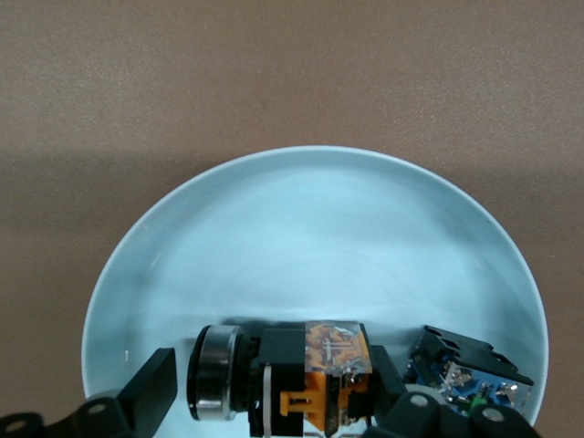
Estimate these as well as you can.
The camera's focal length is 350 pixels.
TCP aim correction toward the light blue plate @ <310, 227>:
17mm to the right; 62mm up
the orange switch @ <309, 377> lateral offset from the jaws:
16mm to the right
gripper tip distance to the blue-bodied switch @ <467, 373>:
82mm
